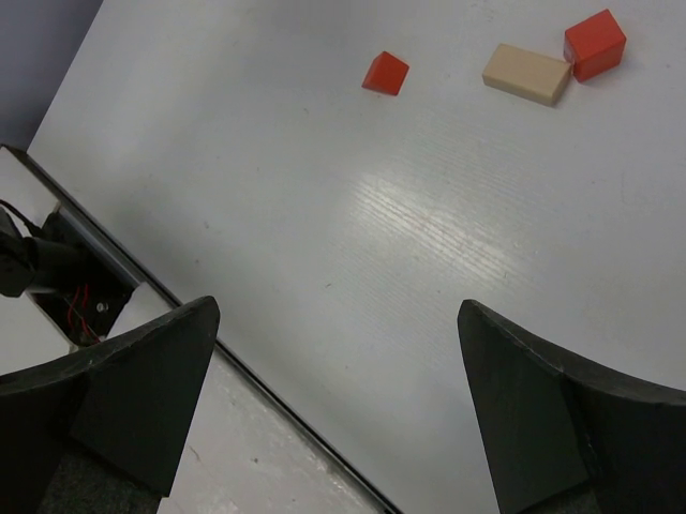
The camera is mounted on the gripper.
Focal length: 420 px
Starting your eye at the small red block at (385, 74) in the image and moving it to the tan bar, does your gaze move right or left? Format: JSON
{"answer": "right"}

Assuming the lens faces south, is the tan bar east or west of the small red block at (385, 74)? Format: JSON
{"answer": "west"}

If one sentence says the red cube at (595, 44) is not left of centre and another says the red cube at (595, 44) is not right of centre, which sentence is correct, the second or the first? Format: JSON
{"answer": "the first"}

